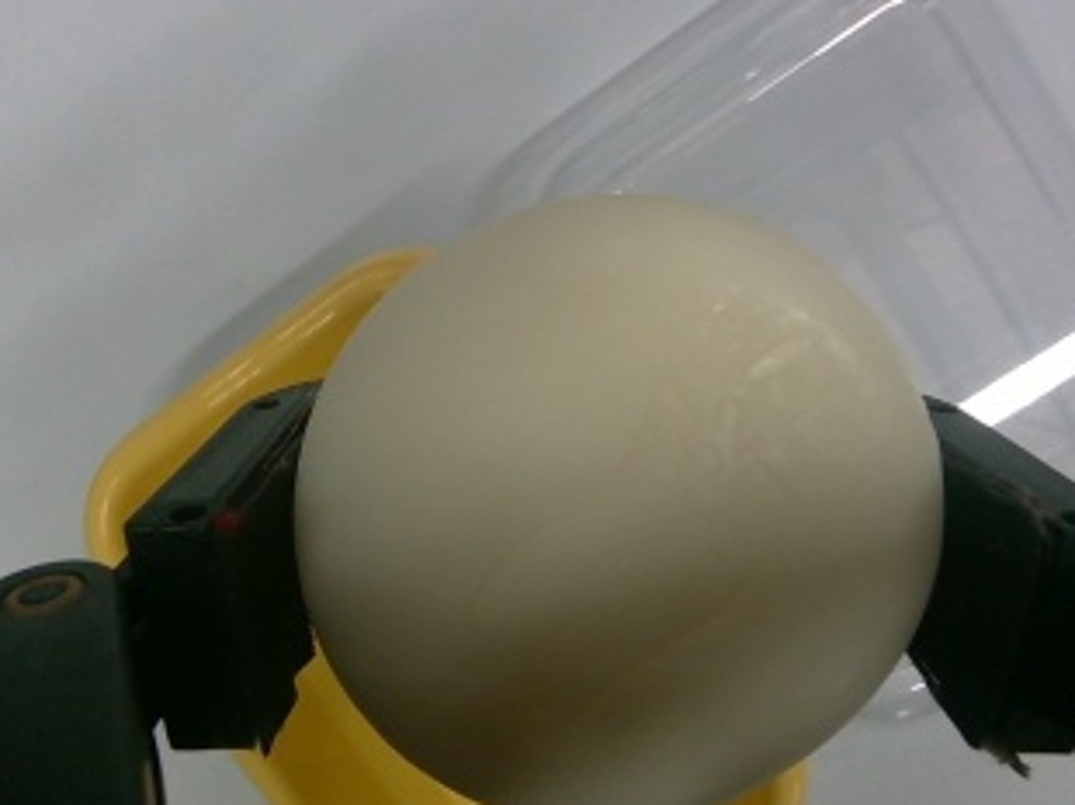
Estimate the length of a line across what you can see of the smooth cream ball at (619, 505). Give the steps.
Real size: about 6.6 cm
Endpoints: (328, 651), (899, 366)
Size in the image = sqrt((899 - 328)^2 + (651 - 366)^2) = 638 px
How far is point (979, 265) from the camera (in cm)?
15.2
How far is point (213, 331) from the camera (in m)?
0.170
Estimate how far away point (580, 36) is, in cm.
15.2
